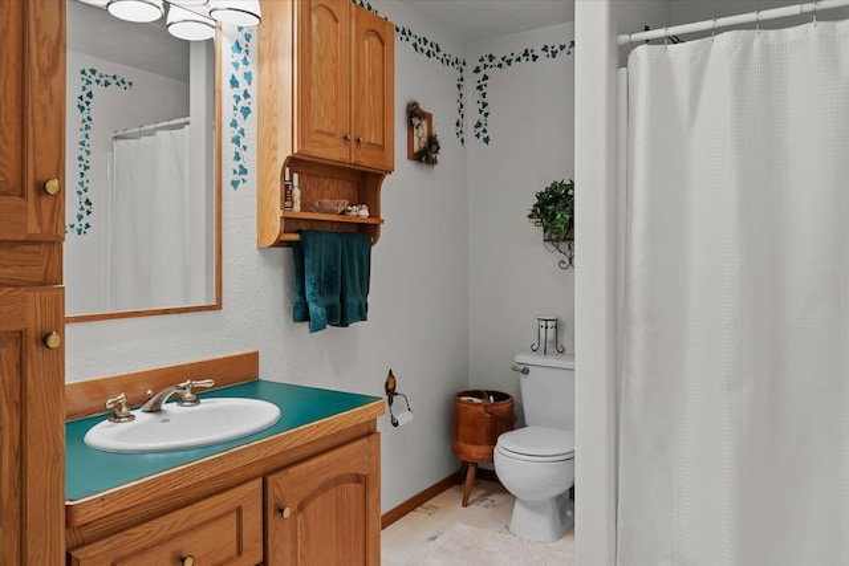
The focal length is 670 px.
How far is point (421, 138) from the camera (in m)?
3.26
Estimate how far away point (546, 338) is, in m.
3.47
